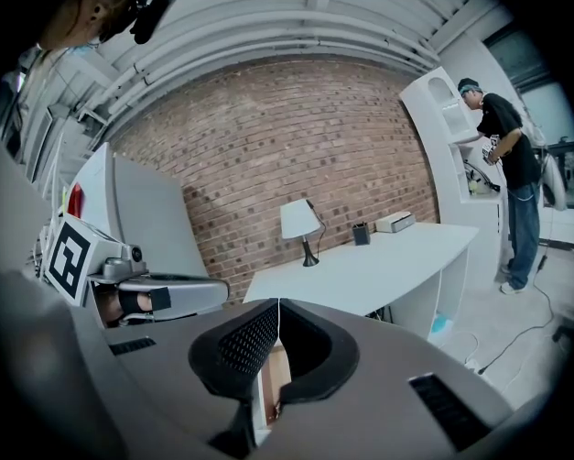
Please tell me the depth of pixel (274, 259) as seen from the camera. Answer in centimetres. Approximately 90.3 cm
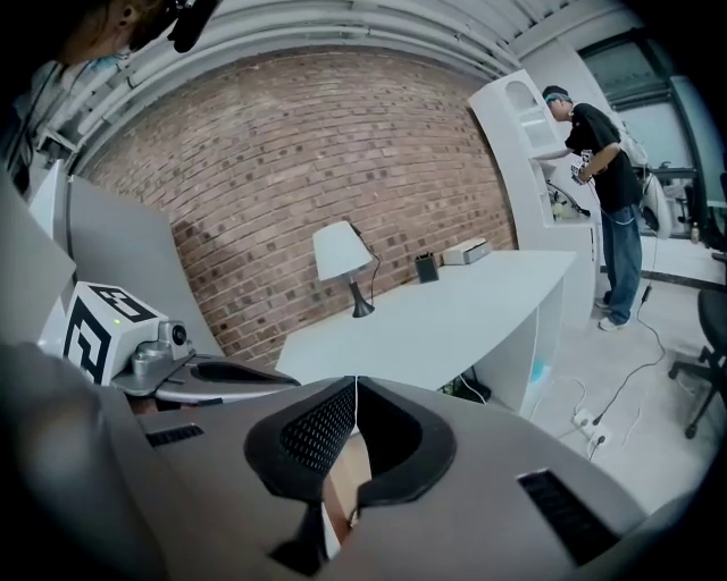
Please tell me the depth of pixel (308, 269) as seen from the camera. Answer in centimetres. Approximately 75.0 cm
